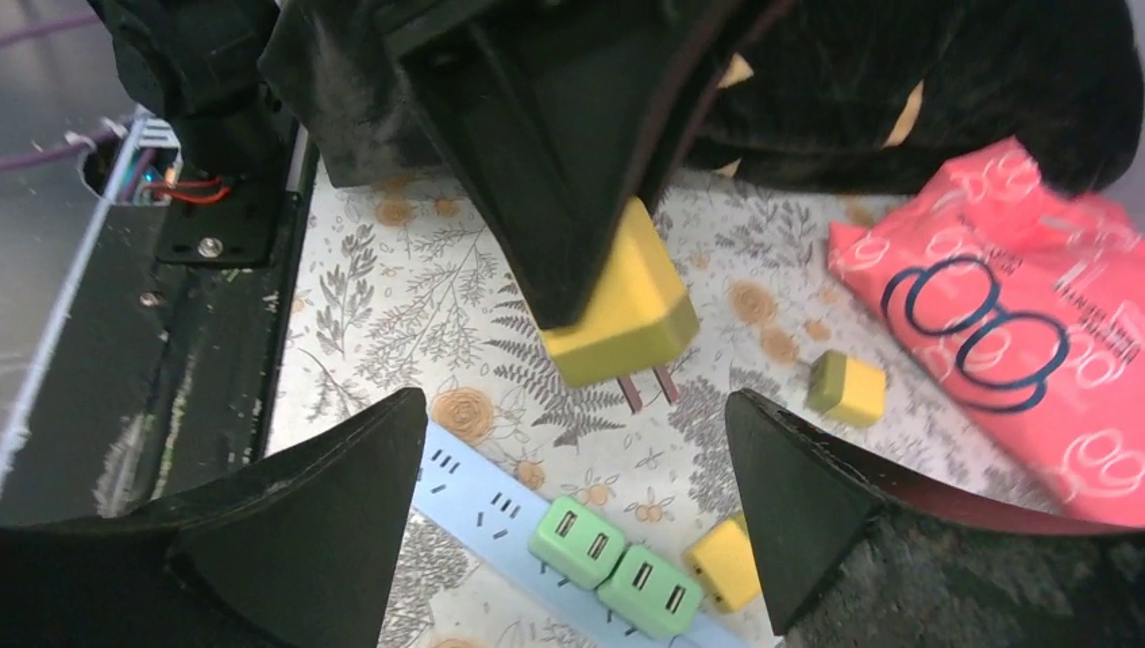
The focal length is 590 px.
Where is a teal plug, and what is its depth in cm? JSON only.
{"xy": [578, 543], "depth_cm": 27.3}
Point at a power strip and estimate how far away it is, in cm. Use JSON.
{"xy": [470, 498], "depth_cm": 32.0}
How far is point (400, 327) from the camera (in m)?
0.396
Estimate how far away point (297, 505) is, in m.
0.082
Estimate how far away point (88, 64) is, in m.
0.465
